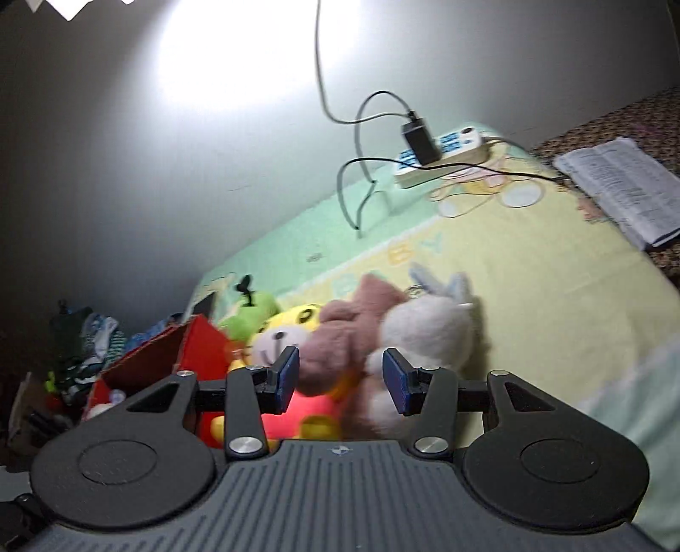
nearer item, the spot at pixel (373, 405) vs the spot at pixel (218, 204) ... the spot at pixel (373, 405)
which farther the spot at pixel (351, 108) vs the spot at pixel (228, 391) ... the spot at pixel (351, 108)
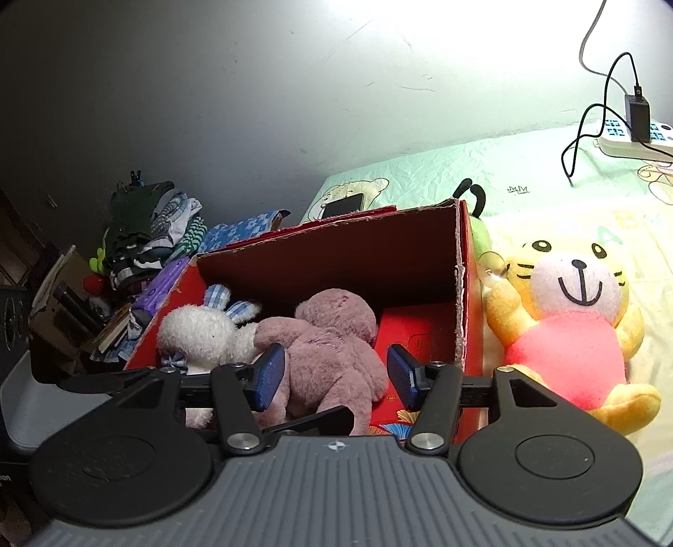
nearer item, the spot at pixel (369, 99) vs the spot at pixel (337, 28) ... the spot at pixel (337, 28)
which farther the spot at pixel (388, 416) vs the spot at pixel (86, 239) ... the spot at pixel (86, 239)
